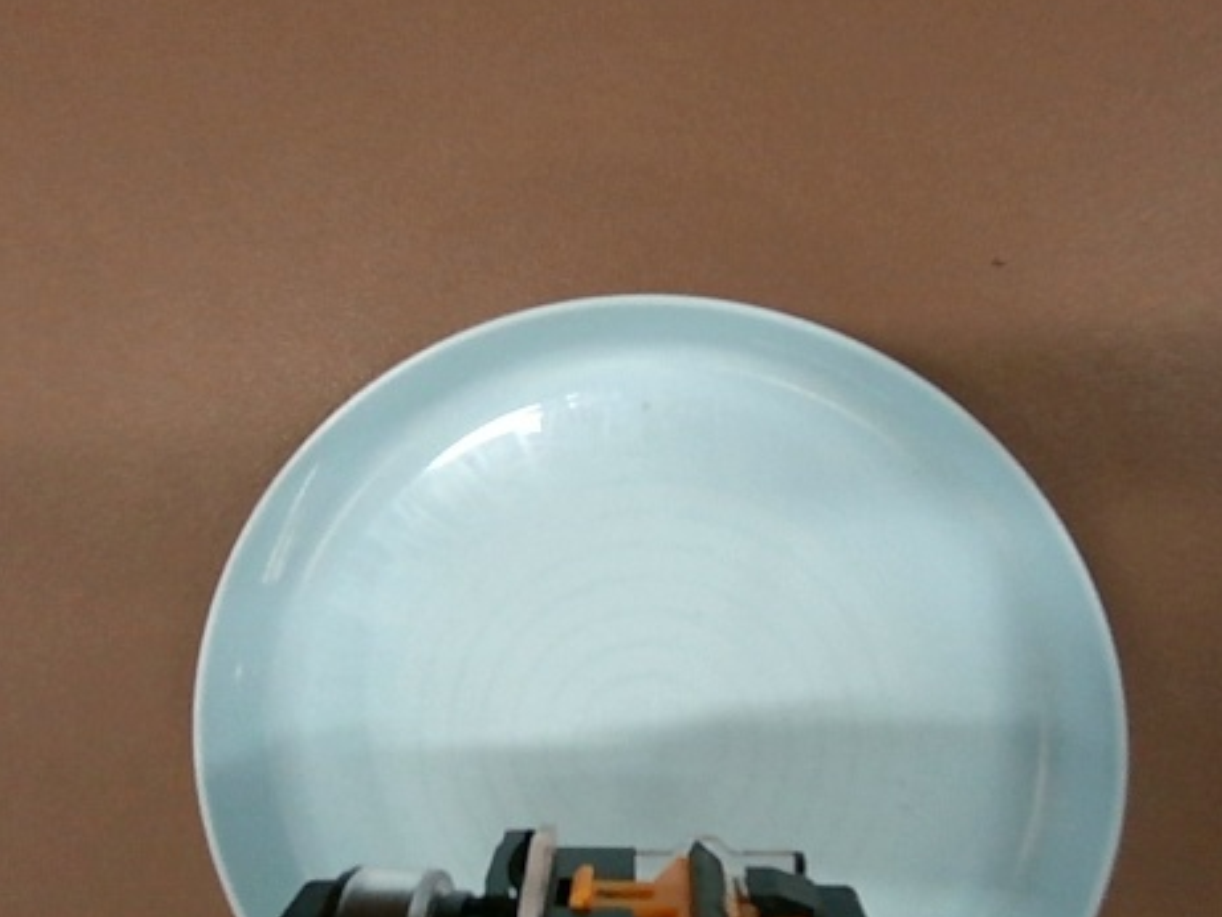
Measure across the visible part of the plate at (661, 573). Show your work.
Actual size ≈ 17.8 cm
Edge pixels: (221, 588), (1119, 697)
Size in the image = √((1119 - 221)² + (697 - 588)²) = 905 px
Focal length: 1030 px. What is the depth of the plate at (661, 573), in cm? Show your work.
Depth = focal length · actual size / size in the image = 1030 · 17.8 / 905 = 20.3 cm
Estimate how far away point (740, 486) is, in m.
0.207
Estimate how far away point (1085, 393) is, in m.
0.205
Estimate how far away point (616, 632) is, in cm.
21.6
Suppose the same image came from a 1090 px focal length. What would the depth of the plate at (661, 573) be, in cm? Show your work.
Depth = focal length · actual size / size in the image = 1090 · 17.8 / 905 = 21.4 cm
